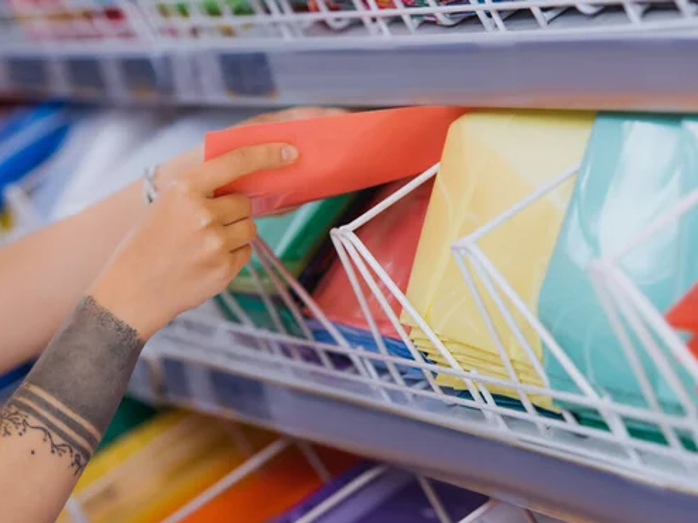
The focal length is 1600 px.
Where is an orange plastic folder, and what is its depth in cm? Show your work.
Position in the image: (338, 153)
Endpoints: (208, 159), (462, 110)
Span in the image = √((462 − 208)² + (159 − 110)²) = 259 px
True span ≈ 17.0 cm
Depth = focal length × true span ÷ span in the image = 1600 × 17.0 ÷ 259 = 105.0 cm
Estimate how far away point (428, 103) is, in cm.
104.1
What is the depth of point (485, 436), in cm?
100.6
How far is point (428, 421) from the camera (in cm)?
104.7
